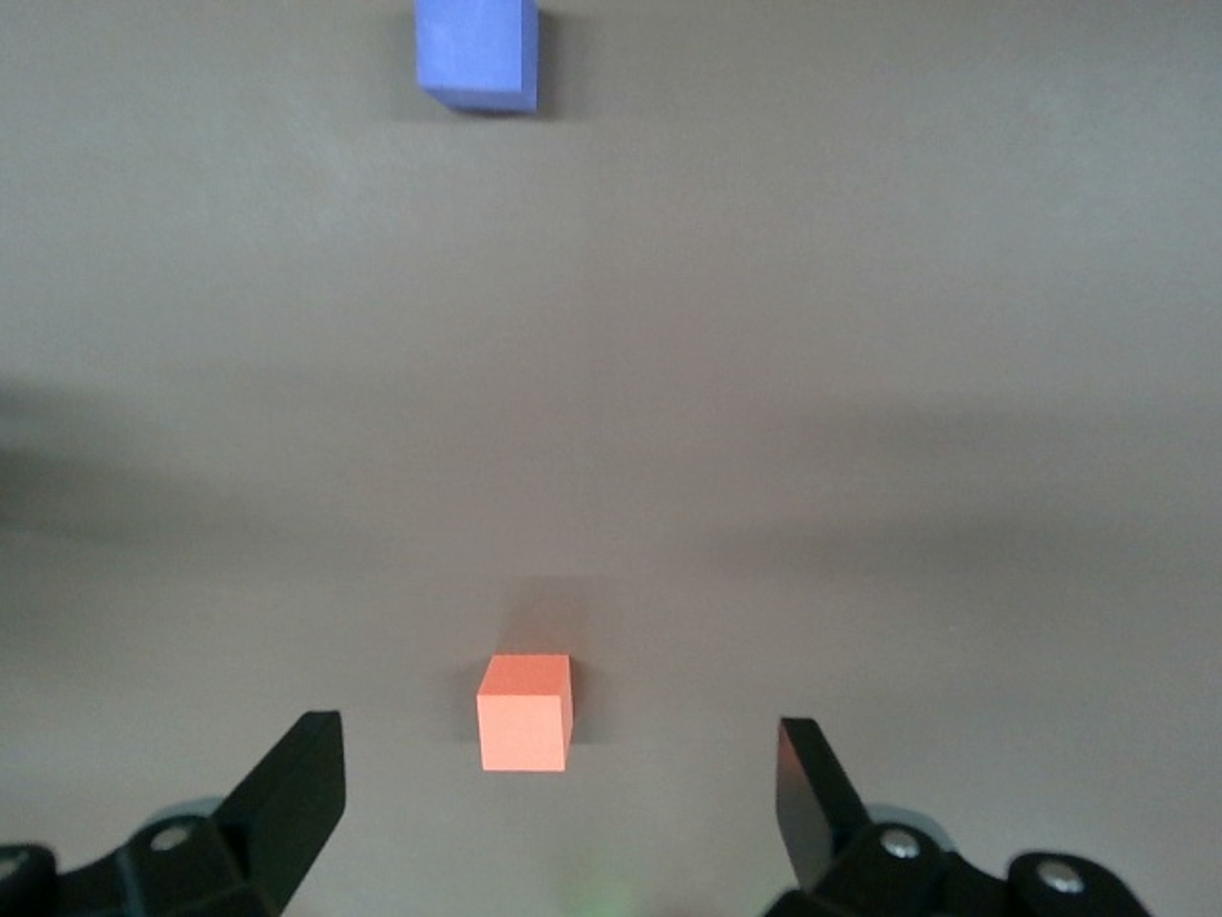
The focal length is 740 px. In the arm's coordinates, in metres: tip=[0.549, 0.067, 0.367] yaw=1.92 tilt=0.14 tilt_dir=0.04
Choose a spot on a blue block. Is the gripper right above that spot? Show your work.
Blue block: pixel (478, 46)
Going straight down, the gripper lands at: (617, 415)
Gap right in the picture ≈ -0.074 m
Gap up in the picture ≈ 0.223 m
Picture right, in the arm's axes = (cos(yaw), sin(yaw)) = (cos(1.92), sin(1.92)) = (-0.342, 0.940)
Picture up, in the arm's axes = (-sin(yaw), cos(yaw)) = (-0.940, -0.342)
Move = gap right · picture right + gap up · picture up = -0.074 · (-0.342, 0.940) + 0.223 · (-0.940, -0.342) = (-0.184, -0.146) m
Target = tip + move = (0.549, 0.067) + (-0.184, -0.146) = (0.365, -0.079) m
Distance to move = √((-0.184)² + (-0.146)²) = 0.235 m
Lined up (within 0.02 m)? 0.235 ≥ 0.02, so no
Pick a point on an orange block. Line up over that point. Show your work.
Orange block: pixel (524, 698)
Going straight down, the gripper lands at: (617, 415)
Gap right in the picture ≈ -0.067 m
Gap up in the picture ≈ -0.195 m
Picture right, in the arm's axes = (cos(yaw), sin(yaw)) = (cos(1.92), sin(1.92)) = (-0.342, 0.940)
Picture up, in the arm's axes = (-sin(yaw), cos(yaw)) = (-0.940, -0.342)
Move = gap right · picture right + gap up · picture up = -0.067 · (-0.342, 0.940) + (-0.195) · (-0.940, -0.342) = (0.206, 0.004) m
Target = tip + move = (0.549, 0.067) + (0.206, 0.004) = (0.755, 0.071) m
Distance to move = √(0.206² + 0.004²) = 0.206 m
Lined up before the move (within 0.02 m)? 0.206 ≥ 0.02, so no
